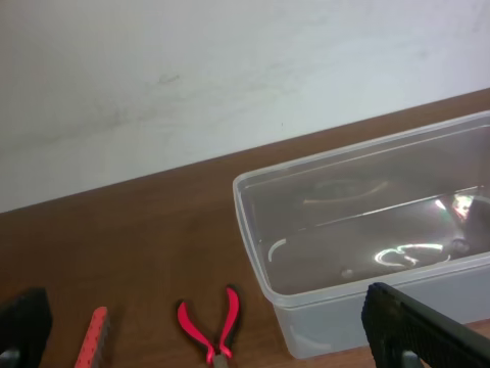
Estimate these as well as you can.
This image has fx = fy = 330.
The TCP must translate sideways to align with the container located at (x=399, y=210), by 9 inches right.
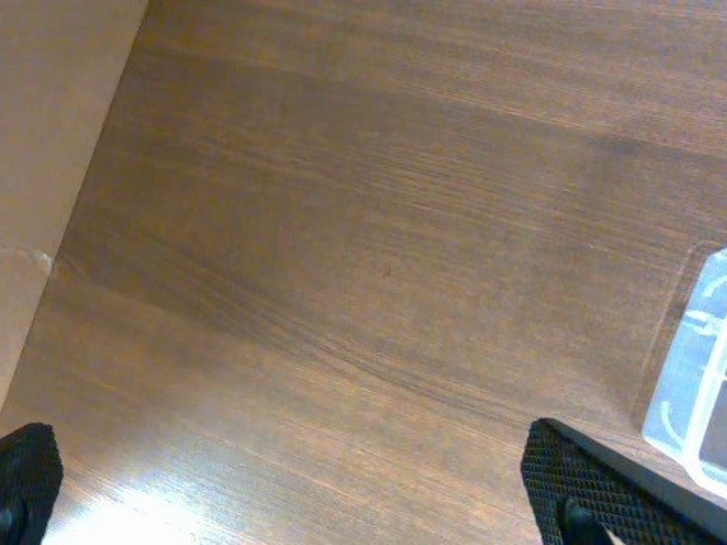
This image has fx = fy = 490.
The TCP must translate sideways to align with the container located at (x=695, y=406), by 10 inches right.
